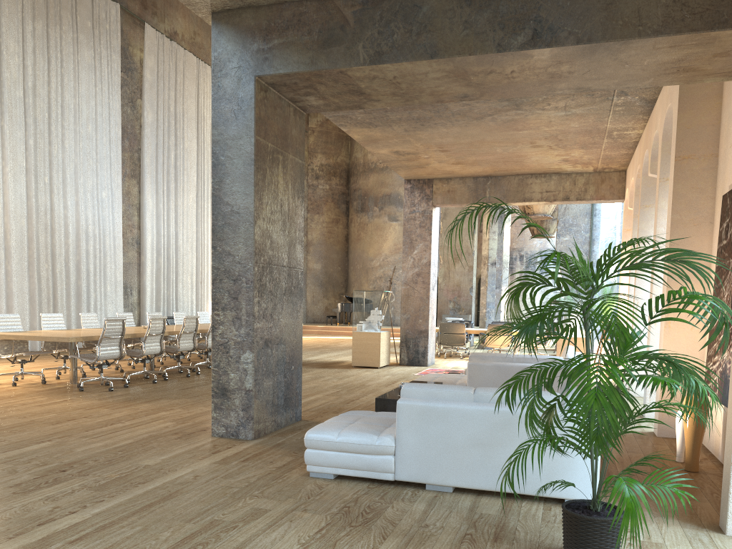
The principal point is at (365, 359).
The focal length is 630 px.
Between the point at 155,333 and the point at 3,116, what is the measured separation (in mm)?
6912

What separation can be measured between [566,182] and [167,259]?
11503 millimetres

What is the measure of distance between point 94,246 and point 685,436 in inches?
563

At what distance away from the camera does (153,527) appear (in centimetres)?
355

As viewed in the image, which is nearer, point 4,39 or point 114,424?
point 114,424

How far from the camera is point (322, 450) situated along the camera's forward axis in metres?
4.59

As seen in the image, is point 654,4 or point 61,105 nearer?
point 654,4

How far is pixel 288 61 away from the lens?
5.44 meters

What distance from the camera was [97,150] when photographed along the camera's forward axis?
50.4 ft

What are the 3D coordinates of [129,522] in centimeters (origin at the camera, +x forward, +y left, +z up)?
(361, 136, -94)

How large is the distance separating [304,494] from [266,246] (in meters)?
2.63

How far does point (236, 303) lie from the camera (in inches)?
227

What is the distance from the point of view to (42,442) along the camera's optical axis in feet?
18.3

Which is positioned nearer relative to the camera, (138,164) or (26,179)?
(26,179)

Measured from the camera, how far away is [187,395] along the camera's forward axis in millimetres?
8457

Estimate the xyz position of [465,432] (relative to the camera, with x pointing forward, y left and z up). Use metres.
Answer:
(4.25, -0.67, -0.50)

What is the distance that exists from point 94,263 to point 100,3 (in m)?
6.30

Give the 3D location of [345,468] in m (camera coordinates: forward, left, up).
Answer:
(4.54, 0.15, -0.79)

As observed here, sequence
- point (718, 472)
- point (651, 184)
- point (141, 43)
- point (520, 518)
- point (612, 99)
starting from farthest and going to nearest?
point (141, 43) → point (651, 184) → point (612, 99) → point (718, 472) → point (520, 518)

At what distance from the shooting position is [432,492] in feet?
14.2

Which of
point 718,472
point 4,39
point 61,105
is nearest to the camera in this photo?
point 718,472

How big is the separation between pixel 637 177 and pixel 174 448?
27.0 feet

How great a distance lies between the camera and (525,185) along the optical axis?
12.3 meters
